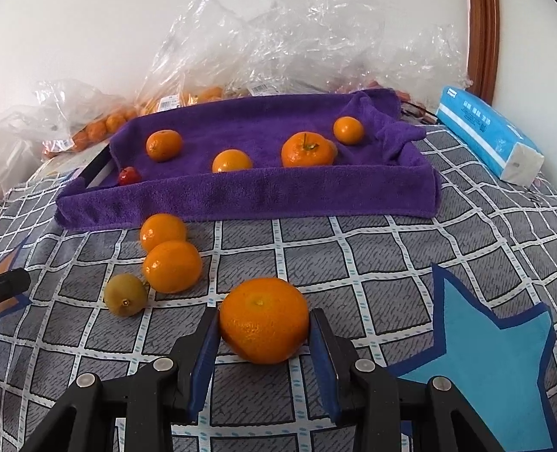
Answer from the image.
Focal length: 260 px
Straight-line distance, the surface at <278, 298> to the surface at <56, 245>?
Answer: Straight-line distance, the surface at <278, 298> to the surface at <56, 245>: 0.226 m.
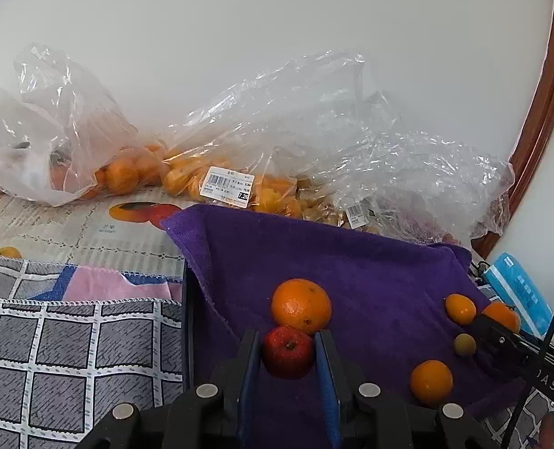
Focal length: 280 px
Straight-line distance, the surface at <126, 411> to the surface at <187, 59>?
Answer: Straight-line distance, the surface at <126, 411> to the surface at <187, 59>: 0.372 m.
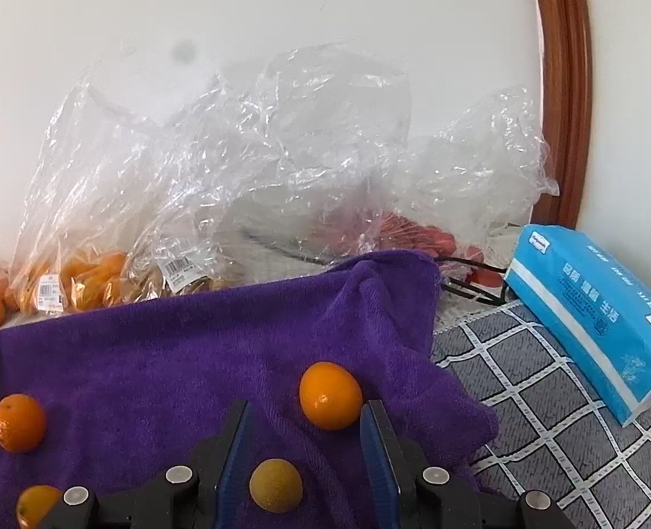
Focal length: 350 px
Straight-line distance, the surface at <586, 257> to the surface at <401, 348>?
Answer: Straight-line distance, the surface at <586, 257> to the surface at <401, 348>: 0.156 m.
